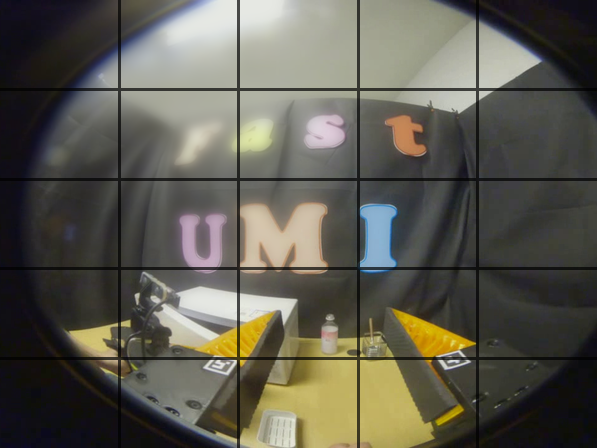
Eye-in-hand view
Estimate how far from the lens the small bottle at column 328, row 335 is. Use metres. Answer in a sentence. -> It's 0.590 m away.
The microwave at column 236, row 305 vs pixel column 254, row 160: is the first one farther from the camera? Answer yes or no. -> No.
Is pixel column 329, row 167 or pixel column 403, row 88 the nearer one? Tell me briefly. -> pixel column 329, row 167
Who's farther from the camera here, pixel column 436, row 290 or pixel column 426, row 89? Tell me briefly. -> Probably pixel column 426, row 89.
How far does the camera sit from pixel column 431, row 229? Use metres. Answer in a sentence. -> It's 0.677 m away.
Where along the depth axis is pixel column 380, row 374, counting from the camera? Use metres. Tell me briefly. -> 0.416 m, roughly.
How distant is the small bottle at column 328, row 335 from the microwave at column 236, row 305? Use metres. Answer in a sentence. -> They're about 0.334 m apart.
